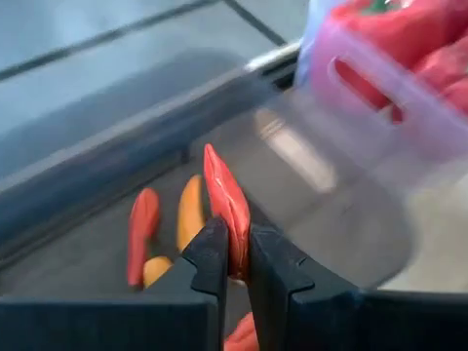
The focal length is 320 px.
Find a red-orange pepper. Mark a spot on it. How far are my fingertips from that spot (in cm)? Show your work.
Where the fingertips would meet: pixel (237, 233), depth: about 11.0 cm
Red-orange pepper: pixel (145, 209), depth: about 18.8 cm
Ahead = object depth - fingertip depth = 18.8 - 11.0 = 7.8 cm
Right of the fingertips: about -4.7 cm
Down from the fingertips: about -0.1 cm
Total distance = sqrt(ahead^2 + right^2 + down^2) = sqrt(7.8^2 + (-4.7)^2 + (-0.1)^2) = 9.1 cm
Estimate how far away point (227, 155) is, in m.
0.228
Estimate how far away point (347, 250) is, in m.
0.197
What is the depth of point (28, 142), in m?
0.213
